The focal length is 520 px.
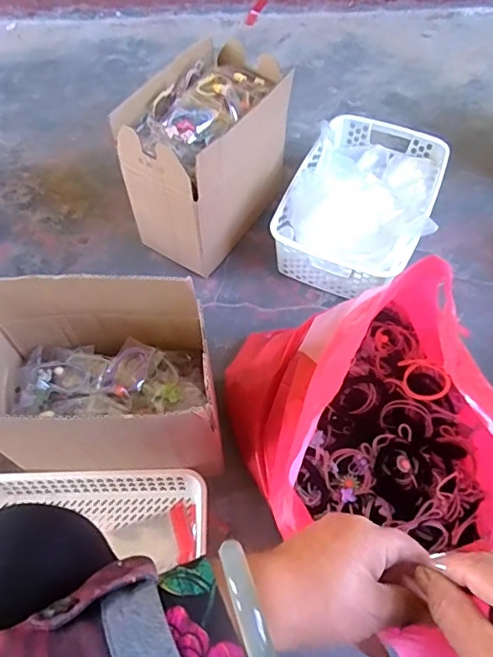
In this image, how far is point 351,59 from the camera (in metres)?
1.102

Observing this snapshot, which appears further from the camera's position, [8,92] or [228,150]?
[8,92]

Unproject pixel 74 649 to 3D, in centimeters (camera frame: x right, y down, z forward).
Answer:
(-8.7, 16.3, 26.4)

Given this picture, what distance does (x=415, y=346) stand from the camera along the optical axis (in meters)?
0.593

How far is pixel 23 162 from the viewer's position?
936mm

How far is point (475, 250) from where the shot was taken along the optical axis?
809 mm

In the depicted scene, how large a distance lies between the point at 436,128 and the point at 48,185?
2.360ft

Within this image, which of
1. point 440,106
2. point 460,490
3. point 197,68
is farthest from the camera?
point 440,106

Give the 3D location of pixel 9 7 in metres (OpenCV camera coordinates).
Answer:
(-0.534, -0.724, 1.174)

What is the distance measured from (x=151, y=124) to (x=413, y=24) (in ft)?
2.676

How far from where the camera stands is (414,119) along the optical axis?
0.992 meters

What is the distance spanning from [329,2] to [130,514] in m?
1.164

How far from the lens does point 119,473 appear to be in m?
0.593

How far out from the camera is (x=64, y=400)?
563 mm

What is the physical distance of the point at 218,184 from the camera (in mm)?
669

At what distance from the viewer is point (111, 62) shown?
110.1 cm

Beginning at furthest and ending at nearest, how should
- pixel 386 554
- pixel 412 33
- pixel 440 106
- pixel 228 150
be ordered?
pixel 412 33 → pixel 440 106 → pixel 228 150 → pixel 386 554

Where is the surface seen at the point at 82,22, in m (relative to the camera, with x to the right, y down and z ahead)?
(-0.371, -0.693, 1.179)

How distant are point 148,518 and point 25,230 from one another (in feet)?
1.680

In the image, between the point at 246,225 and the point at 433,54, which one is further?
the point at 433,54

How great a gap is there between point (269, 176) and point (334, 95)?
0.343 metres

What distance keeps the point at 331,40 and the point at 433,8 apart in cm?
26.8

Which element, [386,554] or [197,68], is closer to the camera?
[386,554]
